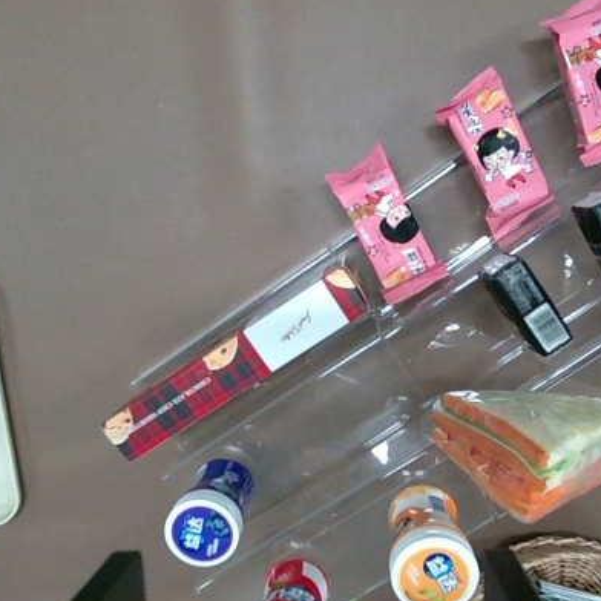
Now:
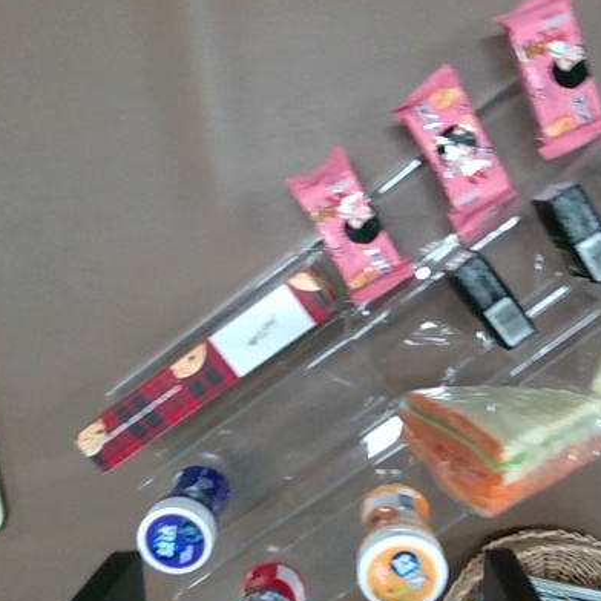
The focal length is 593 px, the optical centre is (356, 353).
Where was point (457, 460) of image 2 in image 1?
[495, 464]
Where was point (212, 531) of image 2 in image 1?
[238, 525]
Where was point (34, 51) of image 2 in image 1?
[74, 35]
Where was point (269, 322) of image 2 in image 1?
[303, 318]
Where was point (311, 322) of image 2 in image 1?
[346, 320]
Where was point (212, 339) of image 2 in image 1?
[245, 332]
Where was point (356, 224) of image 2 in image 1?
[393, 223]
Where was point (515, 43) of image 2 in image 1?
[563, 49]
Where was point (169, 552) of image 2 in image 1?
[195, 545]
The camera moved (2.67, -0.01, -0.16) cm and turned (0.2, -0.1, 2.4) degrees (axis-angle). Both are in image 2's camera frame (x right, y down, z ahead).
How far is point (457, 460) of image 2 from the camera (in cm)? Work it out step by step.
In image 1: (495, 464)
Lens distortion: small
Corrected for the turn = (495, 464) rotated by (-0.2, 0.1, -2.4) degrees = (501, 460)
Shift in x = 501 − 457 = 44 px
Pixels from centre = 501 − 356 = 145 px
Depth = (focal length × move right − pixels from centre × move ahead) / shift = (593 × 2.67 − 145 × (-0.16)) / 44 = (1583.31 − (-23.2)) / 44 = 1606.51 / 44 = 36.5 cm
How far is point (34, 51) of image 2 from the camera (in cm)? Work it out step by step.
In image 1: (74, 35)
Lens distortion: small
Corrected for the turn = (74, 35) rotated by (-0.2, 0.1, -2.4) degrees = (63, 50)
Shift in x = 63 − 34 = 29 px
Pixels from centre = 63 − 356 = -293 px
Depth = (focal length × move right − pixels from centre × move ahead) / shift = (593 × 2.67 − (-293) × (-0.16)) / 29 = (1583.31 − 46.88) / 29 = 1536.43 / 29 = 53.0 cm
